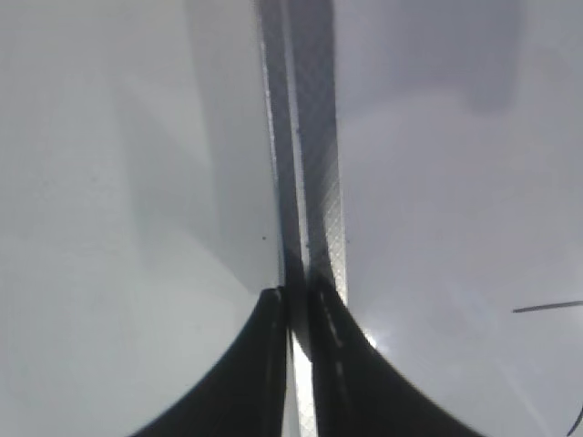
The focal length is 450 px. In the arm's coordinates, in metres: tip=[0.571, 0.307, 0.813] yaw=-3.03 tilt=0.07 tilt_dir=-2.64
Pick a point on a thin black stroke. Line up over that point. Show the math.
Thin black stroke: at (576, 302)
Where the gripper would land: (296, 290)
Gap right in the image ~ 0.092 m
Gap up in the image ~ -0.006 m
Image right, in the arm's axes = (cos(yaw), sin(yaw)) = (cos(-3.03), sin(-3.03)) = (-0.994, -0.111)
Image up, in the arm's axes = (-sin(yaw), cos(yaw)) = (0.111, -0.994)
Move = gap right * image right + gap up * image up = 0.092 * (-0.994, -0.111) + (-0.006) * (0.111, -0.994) = (-0.092, -0.004) m
New position = tip + move = (0.571, 0.307) + (-0.092, -0.004) = (0.479, 0.303) m
Distance to move = sqrt((-0.092)**2 + (-0.004)**2) = 0.092 m
Lined up before moving (within 0.02 m)? 0.092 >= 0.02, so no
